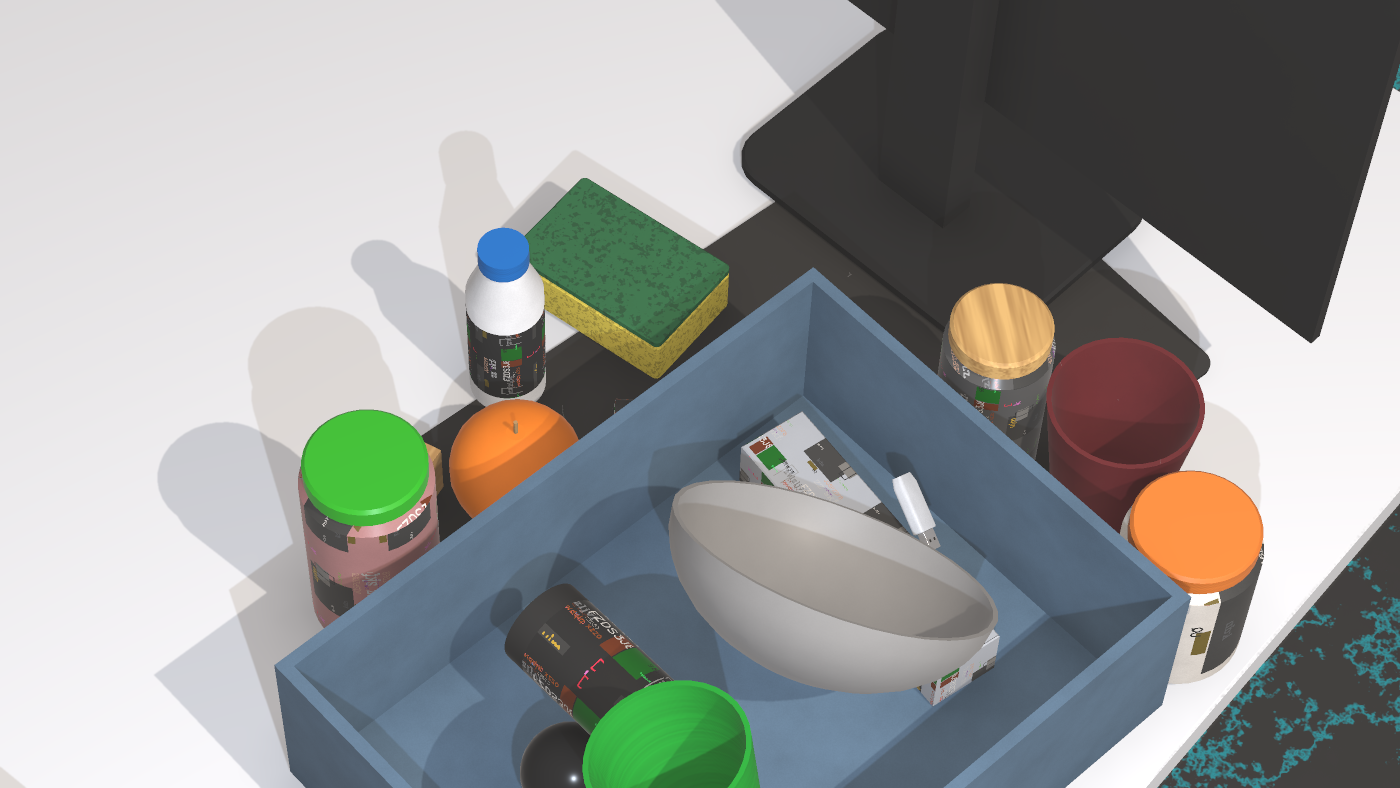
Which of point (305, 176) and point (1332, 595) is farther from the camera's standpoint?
point (1332, 595)

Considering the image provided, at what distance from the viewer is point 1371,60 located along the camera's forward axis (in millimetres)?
1827

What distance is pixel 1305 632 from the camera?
9.232 feet

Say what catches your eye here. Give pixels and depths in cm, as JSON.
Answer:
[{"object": "cup", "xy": [1120, 421], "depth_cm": 208.2}, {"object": "bottle", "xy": [505, 321], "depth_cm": 204.0}]

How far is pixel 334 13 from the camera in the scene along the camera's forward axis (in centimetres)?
229.5

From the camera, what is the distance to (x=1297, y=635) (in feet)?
9.23

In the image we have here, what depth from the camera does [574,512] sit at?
200.2 cm

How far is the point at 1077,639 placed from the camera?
6.664ft

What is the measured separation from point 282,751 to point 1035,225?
0.58 m

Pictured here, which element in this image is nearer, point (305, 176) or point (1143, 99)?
point (1143, 99)

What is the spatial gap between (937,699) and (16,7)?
2.557 ft

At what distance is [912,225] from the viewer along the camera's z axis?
7.193ft

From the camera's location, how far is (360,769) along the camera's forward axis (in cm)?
186.4

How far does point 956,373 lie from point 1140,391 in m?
0.13

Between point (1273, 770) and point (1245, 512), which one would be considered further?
point (1273, 770)

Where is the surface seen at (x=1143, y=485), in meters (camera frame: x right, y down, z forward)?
(0.254, 0.052, 2.005)

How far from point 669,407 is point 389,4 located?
441 mm

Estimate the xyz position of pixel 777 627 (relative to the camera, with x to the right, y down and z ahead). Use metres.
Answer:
(0.041, 0.123, 1.845)
